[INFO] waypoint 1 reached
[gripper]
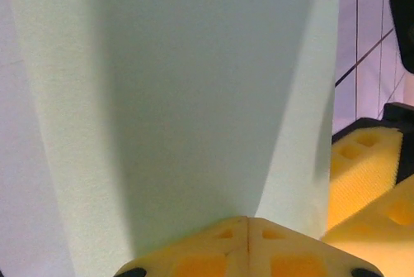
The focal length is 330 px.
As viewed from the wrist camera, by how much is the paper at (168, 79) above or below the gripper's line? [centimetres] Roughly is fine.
That's 4 cm up, gripper frame.

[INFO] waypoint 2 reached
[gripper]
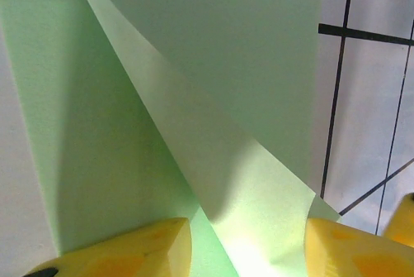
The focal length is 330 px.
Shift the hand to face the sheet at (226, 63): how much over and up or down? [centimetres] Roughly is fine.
Slide 1 cm to the left and 4 cm up.

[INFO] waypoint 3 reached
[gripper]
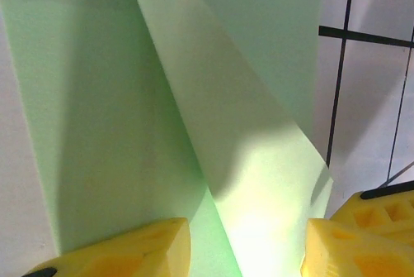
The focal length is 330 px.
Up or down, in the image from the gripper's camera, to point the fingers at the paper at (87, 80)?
Up.

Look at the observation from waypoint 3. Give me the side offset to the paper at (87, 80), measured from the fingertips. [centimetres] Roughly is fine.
About 3 cm to the left.

